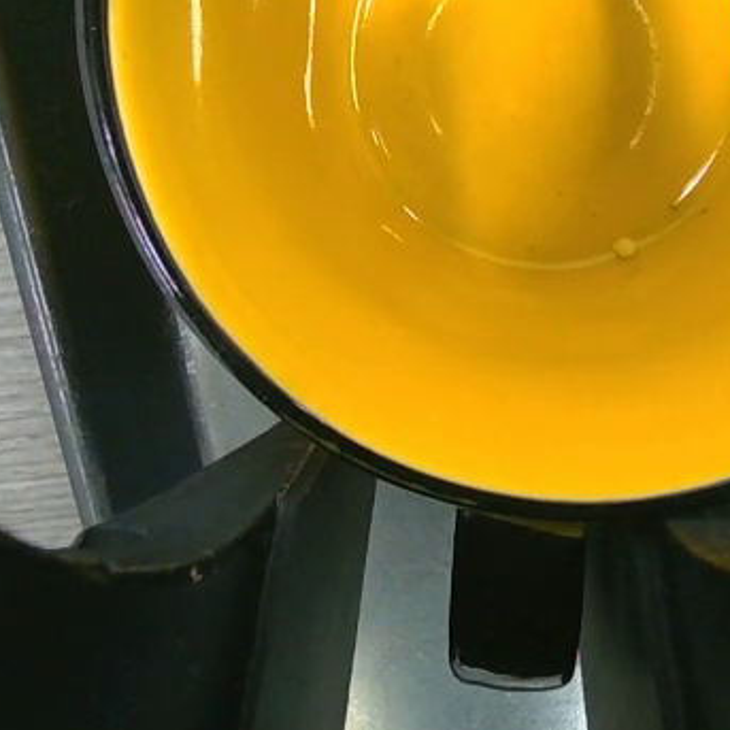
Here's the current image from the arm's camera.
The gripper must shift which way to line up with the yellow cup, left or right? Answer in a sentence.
Relative to the gripper, the yellow cup is on the right.
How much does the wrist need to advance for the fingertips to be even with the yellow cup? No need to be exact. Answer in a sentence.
The gripper's remaining advance to be level with the yellow cup is 1 inch.
